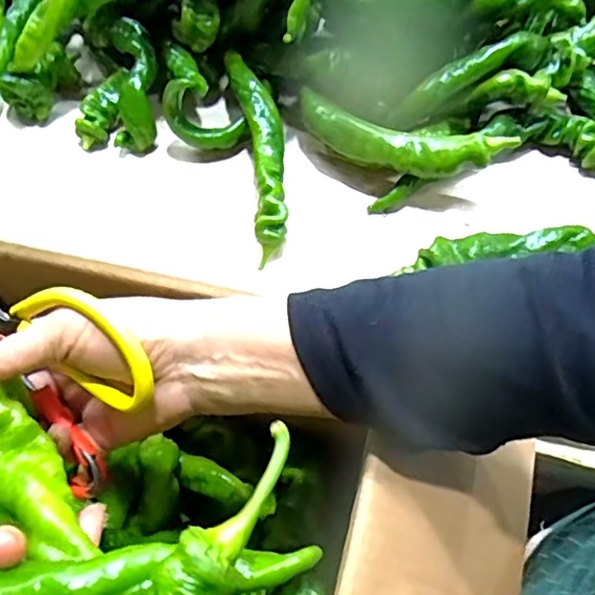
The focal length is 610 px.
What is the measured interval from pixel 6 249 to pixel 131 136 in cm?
23.6

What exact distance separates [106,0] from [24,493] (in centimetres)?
45.9

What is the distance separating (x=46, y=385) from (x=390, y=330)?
19.4 cm

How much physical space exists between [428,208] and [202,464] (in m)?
0.30

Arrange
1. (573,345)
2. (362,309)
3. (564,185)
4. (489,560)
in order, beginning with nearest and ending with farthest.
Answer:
(573,345)
(362,309)
(489,560)
(564,185)

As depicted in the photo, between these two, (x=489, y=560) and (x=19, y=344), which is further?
(x=489, y=560)

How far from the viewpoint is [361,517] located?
0.30 m

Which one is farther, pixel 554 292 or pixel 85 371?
pixel 85 371

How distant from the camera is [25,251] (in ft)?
1.26

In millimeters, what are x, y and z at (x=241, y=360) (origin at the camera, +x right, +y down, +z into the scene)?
(-27, 31, 297)

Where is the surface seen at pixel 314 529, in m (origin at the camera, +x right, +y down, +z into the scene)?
(0.013, 0.183, 0.478)

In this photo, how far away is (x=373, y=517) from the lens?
0.30m

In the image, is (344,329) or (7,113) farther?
(7,113)

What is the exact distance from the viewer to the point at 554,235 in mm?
497

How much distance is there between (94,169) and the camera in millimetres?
595

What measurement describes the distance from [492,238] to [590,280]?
234 mm

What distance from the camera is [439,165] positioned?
0.52 meters

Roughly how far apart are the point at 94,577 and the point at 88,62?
0.58 m

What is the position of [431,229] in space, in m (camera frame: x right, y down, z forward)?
(0.124, -0.062, 0.560)

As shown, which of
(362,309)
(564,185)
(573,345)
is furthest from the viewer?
(564,185)

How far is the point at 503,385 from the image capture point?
273 mm

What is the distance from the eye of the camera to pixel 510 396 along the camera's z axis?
0.904 feet

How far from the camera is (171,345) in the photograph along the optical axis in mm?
292
